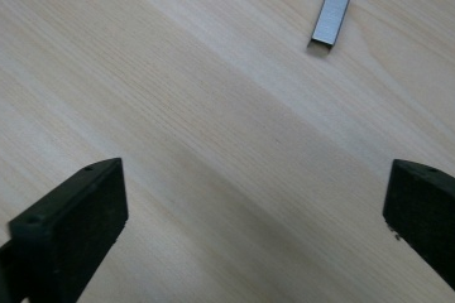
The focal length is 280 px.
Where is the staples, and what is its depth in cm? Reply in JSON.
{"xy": [330, 19], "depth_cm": 14.7}
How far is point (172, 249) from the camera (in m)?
0.14
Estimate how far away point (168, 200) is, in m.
0.14
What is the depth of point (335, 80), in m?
0.15
